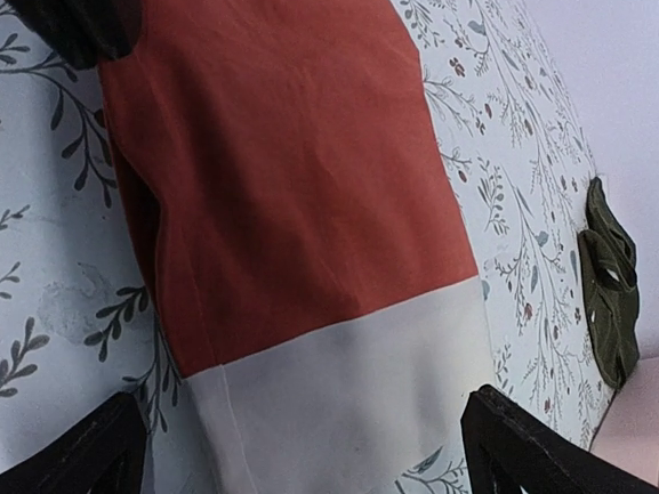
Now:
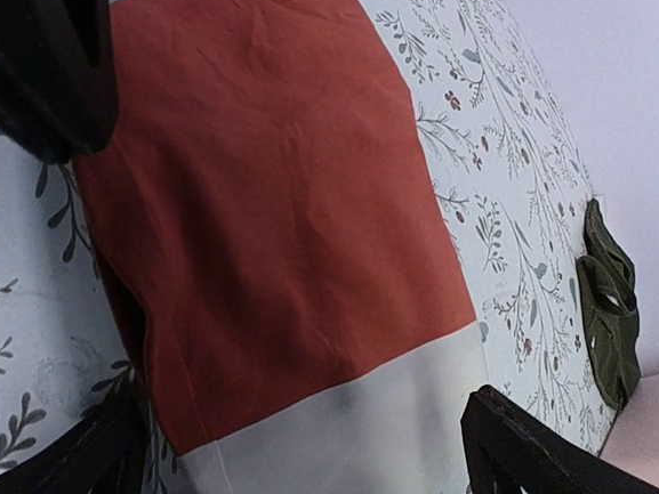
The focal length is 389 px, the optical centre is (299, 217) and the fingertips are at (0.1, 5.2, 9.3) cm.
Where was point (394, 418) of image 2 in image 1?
[396, 362]
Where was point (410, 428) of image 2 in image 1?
[410, 378]
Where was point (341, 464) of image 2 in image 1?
[342, 405]
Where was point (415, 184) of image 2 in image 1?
[420, 139]
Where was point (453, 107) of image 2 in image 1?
[458, 73]
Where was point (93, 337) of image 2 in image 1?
[100, 263]
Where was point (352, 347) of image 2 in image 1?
[357, 286]
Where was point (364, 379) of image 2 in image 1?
[368, 319]
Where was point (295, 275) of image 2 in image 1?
[303, 208]
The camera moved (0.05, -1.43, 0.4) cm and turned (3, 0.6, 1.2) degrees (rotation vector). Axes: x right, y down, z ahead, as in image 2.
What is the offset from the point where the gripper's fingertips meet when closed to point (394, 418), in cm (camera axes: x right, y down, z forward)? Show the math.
In image 1: (396, 362)
Lens distortion: too large to triangulate
Depth by eye ≈ 14.0 cm
Right of the camera ≈ 3.9 cm
Down from the camera ≈ 8.1 cm
From the fingertips = (right, down, depth) - fingertips = (3.9, 8.1, 14.0) - (0.1, 5.2, 9.3) = (3.8, 2.9, 4.7) cm
If I closed now, would that point be between the fingertips? no
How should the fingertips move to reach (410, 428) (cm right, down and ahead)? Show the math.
In image 1: (410, 378)
Lens distortion: too large to triangulate
Depth by eye ≈ 14.3 cm
Right of the camera ≈ 4.7 cm
Down from the camera ≈ 8.9 cm
From the fingertips = (right, down, depth) - fingertips = (4.7, 8.9, 14.3) - (0.1, 5.2, 9.3) = (4.6, 3.7, 5.0) cm
If I closed now, would that point be between the fingertips? no
